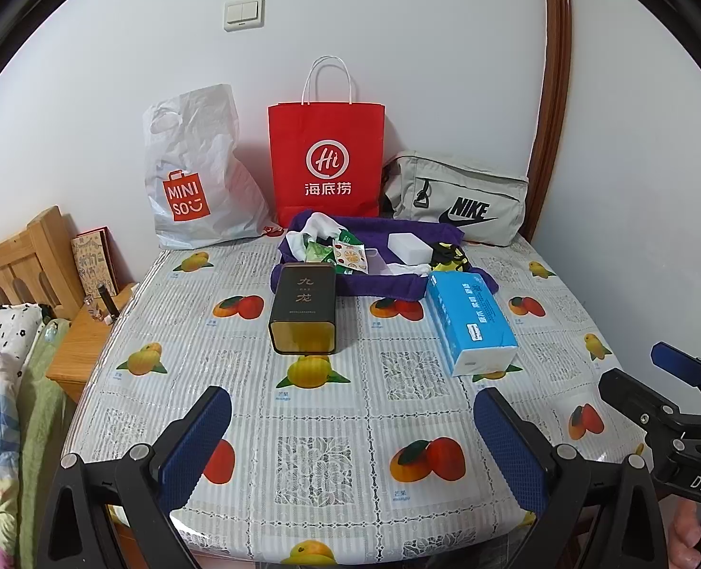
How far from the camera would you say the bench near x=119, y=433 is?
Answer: About 9.4 in from the camera.
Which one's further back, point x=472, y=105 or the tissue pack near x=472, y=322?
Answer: That's point x=472, y=105.
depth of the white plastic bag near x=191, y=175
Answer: 17.5 in.
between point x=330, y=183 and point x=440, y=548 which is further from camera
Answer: Point x=330, y=183 lies farther out.
